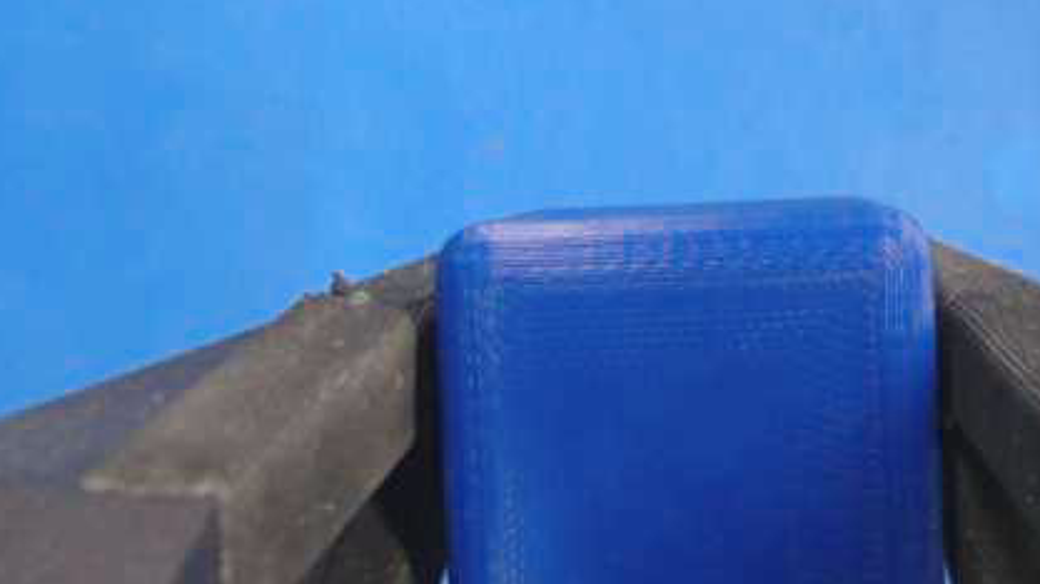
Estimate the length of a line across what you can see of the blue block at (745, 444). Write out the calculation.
Physical size ≈ 3.9 cm
Endpoints: (445, 456), (936, 438)
Size in pixels = sqrt((936 - 445)^2 + (456 - 438)^2) = 491 px
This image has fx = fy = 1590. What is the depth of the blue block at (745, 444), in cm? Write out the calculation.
Depth = focal length * physical size / size in pixels = 1590 * 3.9 / 491 = 12.6 cm
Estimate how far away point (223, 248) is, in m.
0.272
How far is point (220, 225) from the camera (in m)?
0.272
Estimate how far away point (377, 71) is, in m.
0.271
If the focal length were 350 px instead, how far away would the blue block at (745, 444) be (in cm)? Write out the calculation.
Depth = focal length * physical size / size in pixels = 350 * 3.9 / 491 = 2.8 cm
